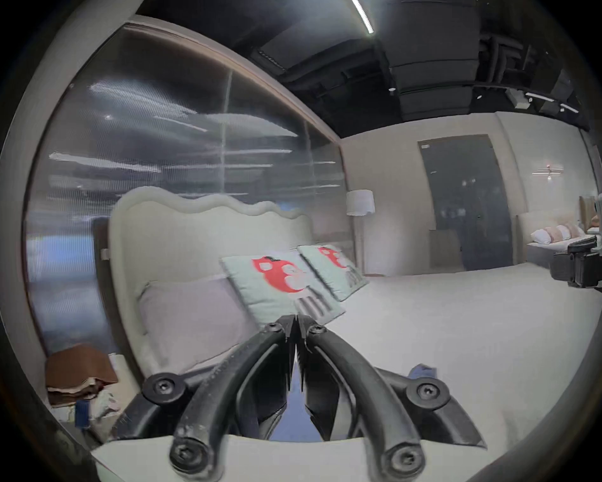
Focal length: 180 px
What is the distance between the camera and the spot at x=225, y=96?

Somewhere near 1047 millimetres.

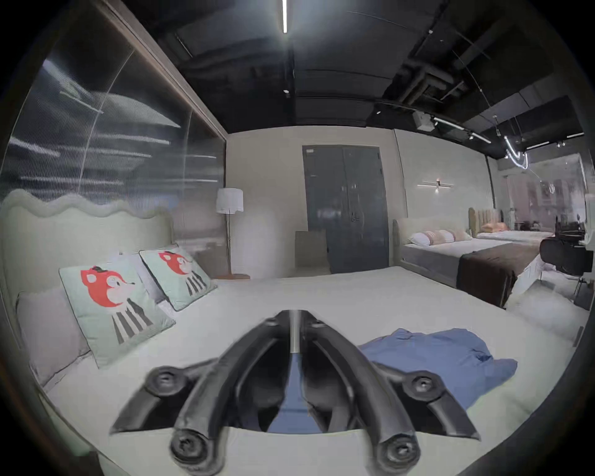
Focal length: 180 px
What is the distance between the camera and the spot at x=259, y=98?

Somewhere near 2720 millimetres.

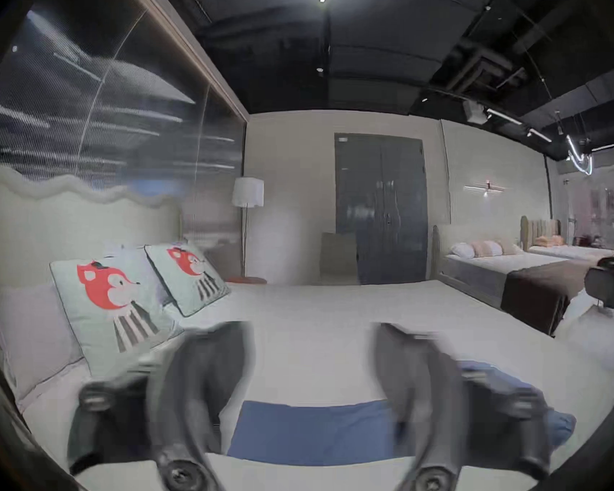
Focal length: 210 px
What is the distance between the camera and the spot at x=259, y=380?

Somewhere near 460 millimetres.

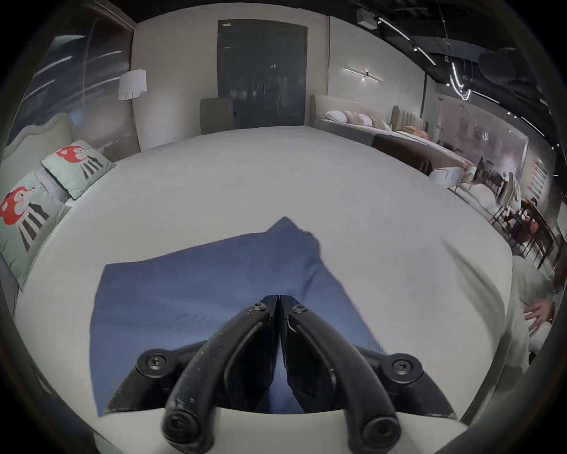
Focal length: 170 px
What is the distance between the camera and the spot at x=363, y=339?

Somewhere near 110 millimetres.

